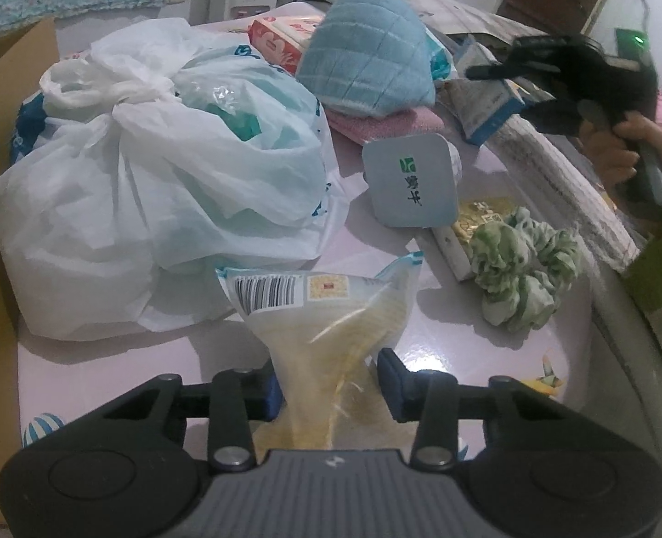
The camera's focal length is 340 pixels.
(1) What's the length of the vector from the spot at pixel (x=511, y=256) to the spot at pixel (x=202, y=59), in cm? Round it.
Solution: Roughly 21 centimeters in a straight line.
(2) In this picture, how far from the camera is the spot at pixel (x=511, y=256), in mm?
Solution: It's about 182 millimeters away.
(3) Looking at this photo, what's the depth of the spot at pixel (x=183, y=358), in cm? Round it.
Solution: 16 centimeters, roughly.
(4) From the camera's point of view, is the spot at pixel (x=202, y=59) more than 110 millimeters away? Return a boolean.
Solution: true
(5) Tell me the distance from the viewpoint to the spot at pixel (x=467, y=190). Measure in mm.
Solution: About 278 millimeters.
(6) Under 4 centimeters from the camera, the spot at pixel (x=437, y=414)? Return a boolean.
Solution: false
